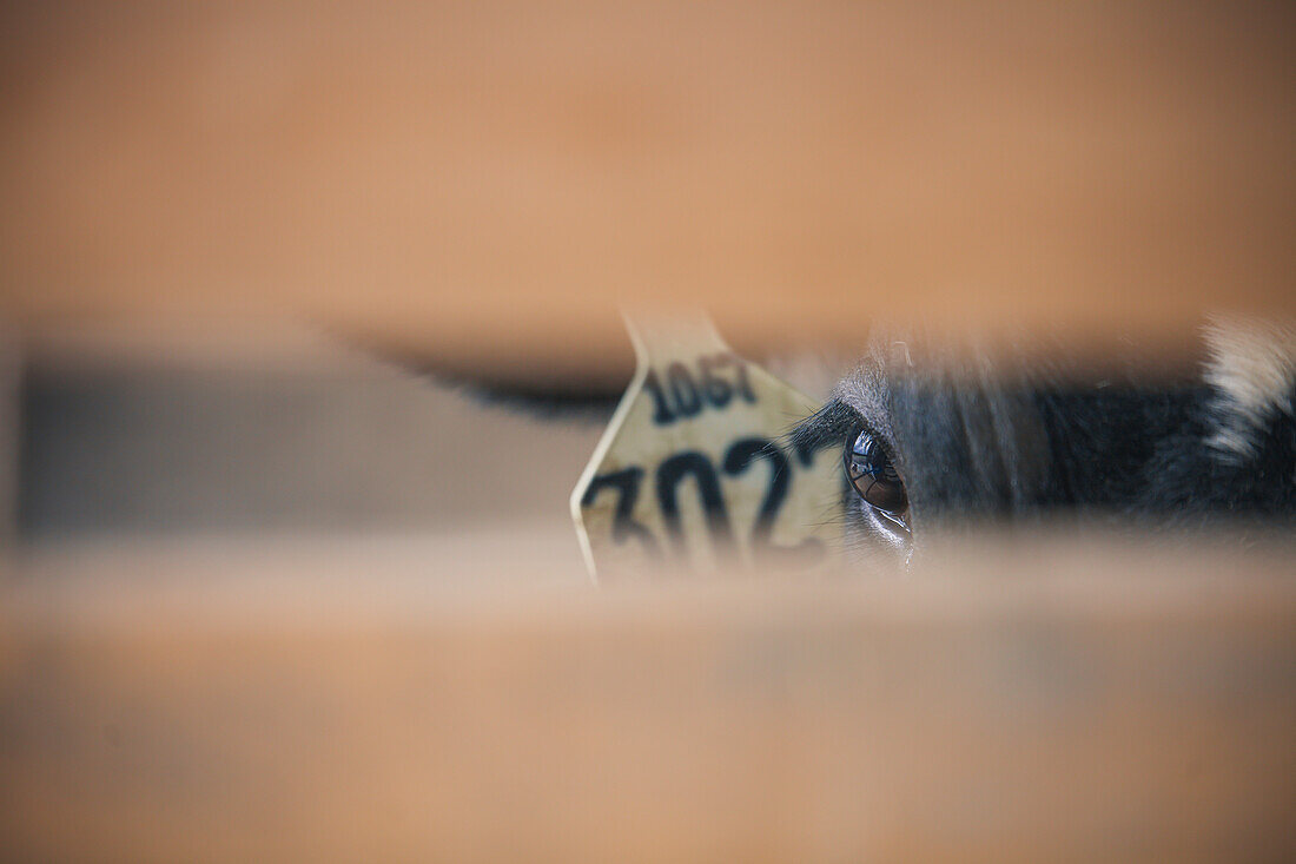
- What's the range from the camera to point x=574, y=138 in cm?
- 12.6 centimetres
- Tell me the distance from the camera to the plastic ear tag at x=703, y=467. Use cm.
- 35.9 centimetres
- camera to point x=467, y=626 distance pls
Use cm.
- 12.5 centimetres
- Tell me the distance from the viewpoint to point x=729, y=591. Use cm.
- 12.6 centimetres
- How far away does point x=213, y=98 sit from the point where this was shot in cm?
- 12.4 centimetres
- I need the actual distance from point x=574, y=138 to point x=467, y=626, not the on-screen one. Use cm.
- 5.0 centimetres
